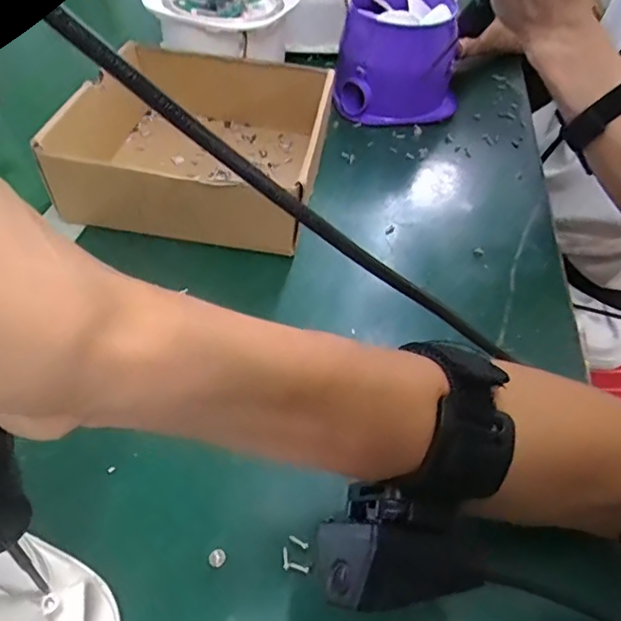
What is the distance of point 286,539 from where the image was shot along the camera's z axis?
28.1cm

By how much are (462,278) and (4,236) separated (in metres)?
0.37

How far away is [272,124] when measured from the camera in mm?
539

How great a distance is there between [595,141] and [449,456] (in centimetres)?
34.6

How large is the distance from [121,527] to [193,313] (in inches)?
7.00

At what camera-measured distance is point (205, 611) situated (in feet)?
0.84

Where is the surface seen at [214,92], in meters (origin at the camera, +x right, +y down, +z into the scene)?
(-0.097, -0.220, 0.535)

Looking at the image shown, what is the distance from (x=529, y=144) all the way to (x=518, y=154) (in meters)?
0.03

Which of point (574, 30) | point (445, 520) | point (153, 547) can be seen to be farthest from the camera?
point (574, 30)

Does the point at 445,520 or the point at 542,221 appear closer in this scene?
the point at 445,520

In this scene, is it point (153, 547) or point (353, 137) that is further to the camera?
point (353, 137)

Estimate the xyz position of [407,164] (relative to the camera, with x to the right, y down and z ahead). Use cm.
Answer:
(9.6, -14.3, 52.0)

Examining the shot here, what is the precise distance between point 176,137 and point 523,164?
13.68 inches

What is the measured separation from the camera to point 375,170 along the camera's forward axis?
1.678ft

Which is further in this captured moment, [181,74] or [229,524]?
[181,74]

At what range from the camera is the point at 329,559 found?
20.0 cm

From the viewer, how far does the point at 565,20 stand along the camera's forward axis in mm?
409

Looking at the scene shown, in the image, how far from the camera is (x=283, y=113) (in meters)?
0.53

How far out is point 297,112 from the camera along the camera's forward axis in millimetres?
522

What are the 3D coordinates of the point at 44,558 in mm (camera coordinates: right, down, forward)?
(-128, 119, 254)

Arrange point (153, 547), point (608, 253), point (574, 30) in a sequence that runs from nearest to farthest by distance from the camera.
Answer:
point (153, 547), point (574, 30), point (608, 253)

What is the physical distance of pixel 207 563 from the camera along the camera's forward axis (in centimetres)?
27.0

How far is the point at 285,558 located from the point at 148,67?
0.47 metres
